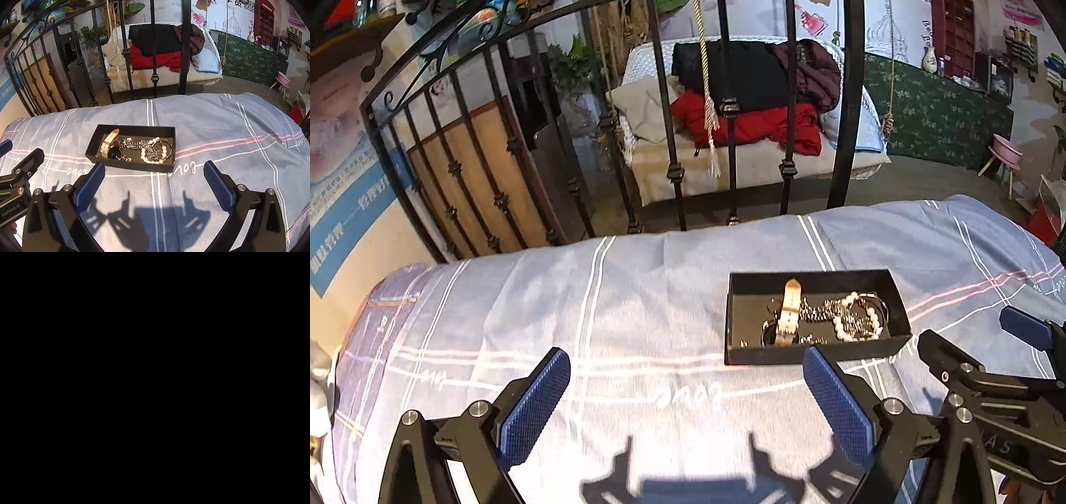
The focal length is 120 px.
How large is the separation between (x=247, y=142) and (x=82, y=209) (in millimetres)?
372

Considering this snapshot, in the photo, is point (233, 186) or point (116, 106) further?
point (116, 106)

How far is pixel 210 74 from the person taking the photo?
90.3 centimetres

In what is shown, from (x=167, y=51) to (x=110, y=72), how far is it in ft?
1.769

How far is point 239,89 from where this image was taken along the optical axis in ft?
4.601

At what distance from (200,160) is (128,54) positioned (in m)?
0.443

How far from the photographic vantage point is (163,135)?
29.6 cm

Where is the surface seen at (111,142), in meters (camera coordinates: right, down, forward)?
(-0.089, 0.032, 0.236)

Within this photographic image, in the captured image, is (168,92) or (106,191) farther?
(168,92)

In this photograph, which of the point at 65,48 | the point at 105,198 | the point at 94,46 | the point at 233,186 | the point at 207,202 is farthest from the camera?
the point at 94,46

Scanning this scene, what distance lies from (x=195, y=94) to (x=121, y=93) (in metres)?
0.992

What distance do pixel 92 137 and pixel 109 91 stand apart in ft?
1.161

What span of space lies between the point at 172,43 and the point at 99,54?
77.8 centimetres

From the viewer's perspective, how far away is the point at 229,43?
127.8 centimetres

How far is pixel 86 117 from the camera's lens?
0.356m

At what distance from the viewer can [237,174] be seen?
208 millimetres

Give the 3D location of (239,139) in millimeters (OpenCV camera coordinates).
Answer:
(231, 35, 275)

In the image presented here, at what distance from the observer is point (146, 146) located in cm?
28.5

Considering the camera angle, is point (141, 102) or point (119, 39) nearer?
point (141, 102)

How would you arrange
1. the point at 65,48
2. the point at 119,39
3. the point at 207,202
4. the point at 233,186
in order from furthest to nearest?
the point at 119,39
the point at 65,48
the point at 207,202
the point at 233,186

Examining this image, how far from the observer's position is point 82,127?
1.071 feet

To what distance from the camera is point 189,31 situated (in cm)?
33.2

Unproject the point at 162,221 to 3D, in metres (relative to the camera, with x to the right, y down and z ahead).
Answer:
(0.015, 0.173, 0.172)
